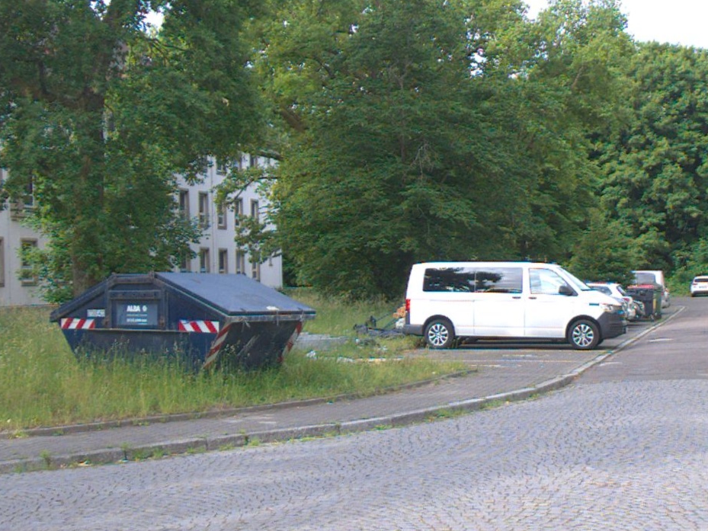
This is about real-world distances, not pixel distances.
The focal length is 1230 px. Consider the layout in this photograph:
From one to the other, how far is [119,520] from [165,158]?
30347mm

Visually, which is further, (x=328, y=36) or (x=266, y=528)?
(x=328, y=36)

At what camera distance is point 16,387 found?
48.0 feet

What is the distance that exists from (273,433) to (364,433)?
3.40 ft

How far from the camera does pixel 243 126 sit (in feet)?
113

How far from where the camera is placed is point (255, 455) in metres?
11.9

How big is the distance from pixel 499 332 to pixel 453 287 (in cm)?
153

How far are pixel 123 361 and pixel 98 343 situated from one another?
5.70 ft

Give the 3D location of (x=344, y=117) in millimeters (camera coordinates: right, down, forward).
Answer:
(-360, -5257, 46027)

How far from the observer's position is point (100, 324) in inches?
685

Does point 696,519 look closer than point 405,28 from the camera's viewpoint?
Yes

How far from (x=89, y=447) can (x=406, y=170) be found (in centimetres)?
3263

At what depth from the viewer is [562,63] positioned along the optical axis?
61.3m

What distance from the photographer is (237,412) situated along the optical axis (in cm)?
1520

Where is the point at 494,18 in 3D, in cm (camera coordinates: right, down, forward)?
(630, -1054, 5501)

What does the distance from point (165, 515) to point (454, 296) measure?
20.7 meters

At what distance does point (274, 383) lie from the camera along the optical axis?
1650 centimetres

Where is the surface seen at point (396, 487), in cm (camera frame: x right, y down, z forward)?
(32, 157, 915)

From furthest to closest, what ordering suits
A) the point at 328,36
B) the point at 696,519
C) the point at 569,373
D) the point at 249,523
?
the point at 328,36, the point at 569,373, the point at 249,523, the point at 696,519

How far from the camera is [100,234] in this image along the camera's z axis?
3270 cm

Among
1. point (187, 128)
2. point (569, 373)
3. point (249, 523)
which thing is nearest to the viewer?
point (249, 523)

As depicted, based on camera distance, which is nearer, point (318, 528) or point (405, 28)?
point (318, 528)

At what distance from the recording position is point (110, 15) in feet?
107
